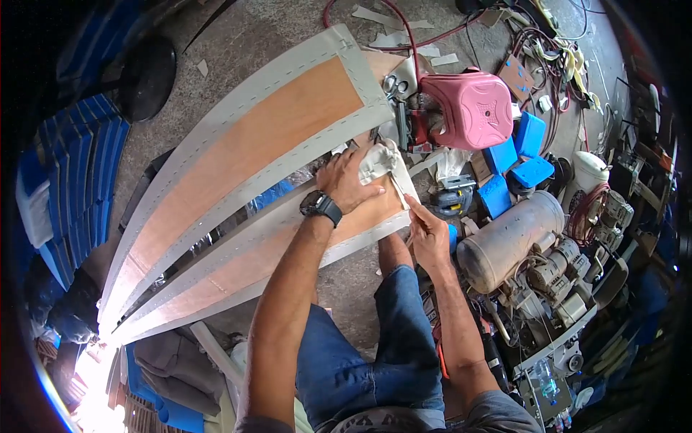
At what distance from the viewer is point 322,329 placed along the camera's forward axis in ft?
1.90

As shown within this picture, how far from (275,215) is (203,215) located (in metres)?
0.17

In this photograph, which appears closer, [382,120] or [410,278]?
[382,120]

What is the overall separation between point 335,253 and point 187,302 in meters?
0.57

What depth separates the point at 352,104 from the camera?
1.057 feet

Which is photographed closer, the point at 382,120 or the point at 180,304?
the point at 382,120

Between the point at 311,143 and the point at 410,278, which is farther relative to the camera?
the point at 410,278

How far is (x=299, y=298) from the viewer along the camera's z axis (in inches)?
11.56

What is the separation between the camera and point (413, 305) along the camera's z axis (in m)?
0.52

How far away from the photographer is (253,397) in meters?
0.18

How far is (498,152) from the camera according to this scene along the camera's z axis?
0.73 metres

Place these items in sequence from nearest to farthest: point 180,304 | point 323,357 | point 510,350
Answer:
1. point 323,357
2. point 180,304
3. point 510,350

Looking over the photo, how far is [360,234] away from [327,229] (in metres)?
0.17

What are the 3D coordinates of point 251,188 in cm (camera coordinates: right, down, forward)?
(-19.4, -7.6, 38.8)

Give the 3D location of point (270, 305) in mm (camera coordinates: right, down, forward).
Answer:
(-113, 106, 275)

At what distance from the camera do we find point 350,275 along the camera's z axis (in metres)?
1.19

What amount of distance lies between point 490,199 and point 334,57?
908 mm

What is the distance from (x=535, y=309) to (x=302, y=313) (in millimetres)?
1177

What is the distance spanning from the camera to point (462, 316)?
349 millimetres

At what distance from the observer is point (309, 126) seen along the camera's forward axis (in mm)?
340

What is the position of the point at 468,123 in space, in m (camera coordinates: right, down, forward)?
(0.347, -0.315, 0.543)

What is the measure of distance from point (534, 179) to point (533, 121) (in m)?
0.28

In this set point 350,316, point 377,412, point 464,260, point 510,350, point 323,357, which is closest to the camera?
point 377,412
